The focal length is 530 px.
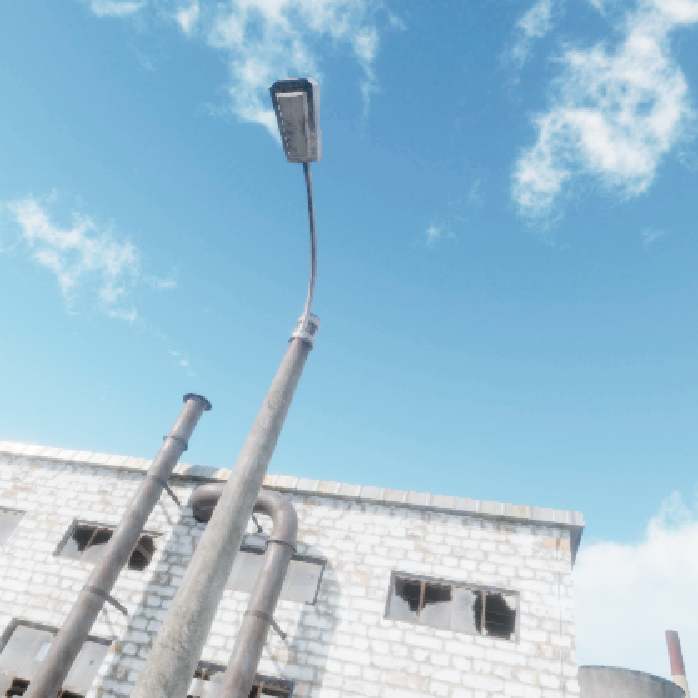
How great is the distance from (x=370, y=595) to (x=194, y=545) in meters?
4.80

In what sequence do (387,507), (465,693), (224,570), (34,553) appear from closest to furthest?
(224,570), (465,693), (387,507), (34,553)

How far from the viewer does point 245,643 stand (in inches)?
440

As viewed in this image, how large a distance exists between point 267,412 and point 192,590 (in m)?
1.71

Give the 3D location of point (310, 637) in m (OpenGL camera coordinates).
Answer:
(-0.82, -6.29, -12.25)

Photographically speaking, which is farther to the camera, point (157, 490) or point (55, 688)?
point (157, 490)

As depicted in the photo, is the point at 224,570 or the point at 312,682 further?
the point at 312,682

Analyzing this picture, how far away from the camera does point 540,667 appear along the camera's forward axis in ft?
36.4

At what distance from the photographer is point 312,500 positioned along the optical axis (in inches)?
571

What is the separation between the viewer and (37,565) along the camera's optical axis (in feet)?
48.0

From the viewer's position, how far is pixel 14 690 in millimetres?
29677

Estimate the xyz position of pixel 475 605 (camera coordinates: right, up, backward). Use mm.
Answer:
(4188, -8355, -18047)

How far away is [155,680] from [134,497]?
11.1 metres

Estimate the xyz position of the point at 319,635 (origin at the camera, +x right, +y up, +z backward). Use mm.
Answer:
(-637, -6253, -12237)

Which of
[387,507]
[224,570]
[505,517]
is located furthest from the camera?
[387,507]

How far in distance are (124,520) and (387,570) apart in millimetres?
6545

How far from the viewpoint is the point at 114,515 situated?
50.1 feet

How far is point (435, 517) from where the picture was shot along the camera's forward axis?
1358 centimetres

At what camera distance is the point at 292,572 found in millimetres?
19900

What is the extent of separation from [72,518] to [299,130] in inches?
551

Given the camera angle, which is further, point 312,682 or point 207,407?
point 207,407

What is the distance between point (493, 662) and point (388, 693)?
87.5 inches

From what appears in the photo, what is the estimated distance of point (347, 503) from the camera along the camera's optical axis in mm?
14249
